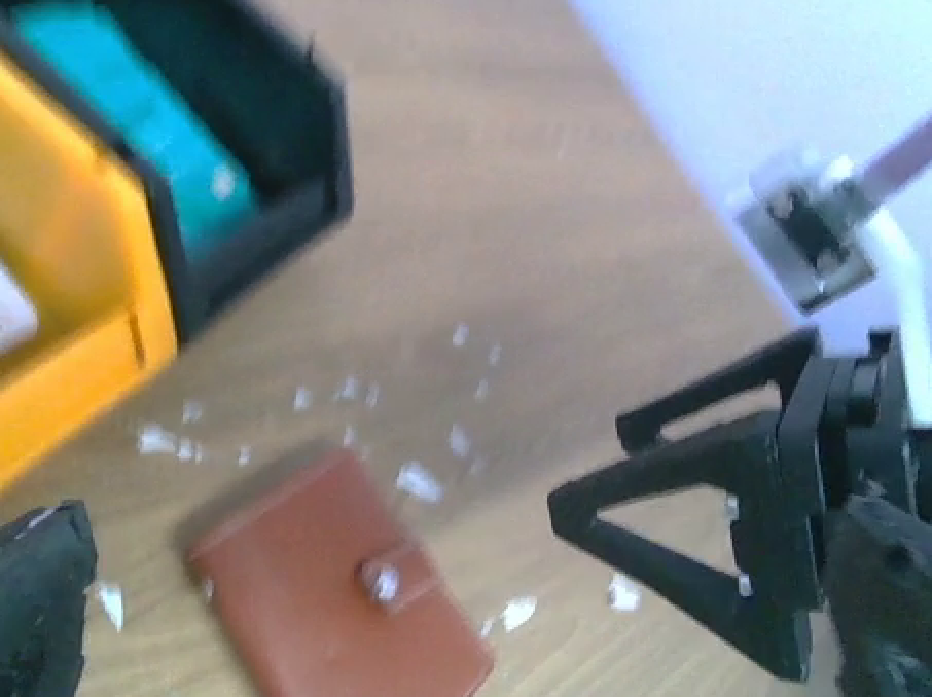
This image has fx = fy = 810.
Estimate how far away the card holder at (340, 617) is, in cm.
30.3
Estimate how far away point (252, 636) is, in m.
0.269
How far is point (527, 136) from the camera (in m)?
0.579
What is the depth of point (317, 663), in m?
0.273
